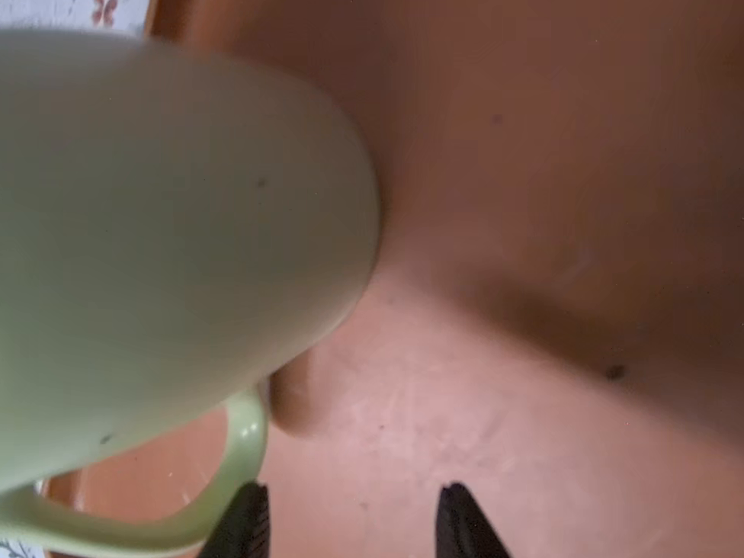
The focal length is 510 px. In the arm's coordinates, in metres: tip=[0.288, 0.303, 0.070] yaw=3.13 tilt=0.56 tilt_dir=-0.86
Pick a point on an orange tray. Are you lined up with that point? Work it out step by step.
Orange tray: pixel (679, 247)
Going straight down, the gripper lands at: (423, 396)
Offset right in the picture ≈ 0.061 m
Offset up in the picture ≈ 0.043 m
Picture right, in the arm's axes = (cos(yaw), sin(yaw)) = (cos(3.13), sin(3.13)) = (-1.000, 0.012)
Picture up, in the arm's axes = (-sin(yaw), cos(yaw)) = (-0.012, -1.000)
Move = offset right × picture right + offset up × picture up = 0.061 × (-1.000, 0.012) + 0.043 × (-0.012, -1.000) = (-0.062, -0.042) m
Target = tip + move = (0.288, 0.303) + (-0.062, -0.042) = (0.226, 0.261) m
Distance to move = √((-0.062)² + (-0.042)²) = 0.075 m
Lined up (within 0.02 m)? 0.075 ≥ 0.02, so no
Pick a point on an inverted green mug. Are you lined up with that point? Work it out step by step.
Inverted green mug: pixel (123, 216)
Going straight down, the gripper lands at: (423, 396)
Offset right in the picture ≈ -0.022 m
Offset up in the picture ≈ 0.053 m
Picture right, in the arm's axes = (cos(yaw), sin(yaw)) = (cos(3.13), sin(3.13)) = (-1.000, 0.012)
Picture up, in the arm's axes = (-sin(yaw), cos(yaw)) = (-0.012, -1.000)
Move = offset right × picture right + offset up × picture up = -0.022 × (-1.000, 0.012) + 0.053 × (-0.012, -1.000) = (0.021, -0.053) m
Target = tip + move = (0.288, 0.303) + (0.021, -0.053) = (0.309, 0.250) m
Distance to move = √(0.021² + (-0.053)²) = 0.057 m
Lined up (within 0.02 m)? 0.057 ≥ 0.02, so no
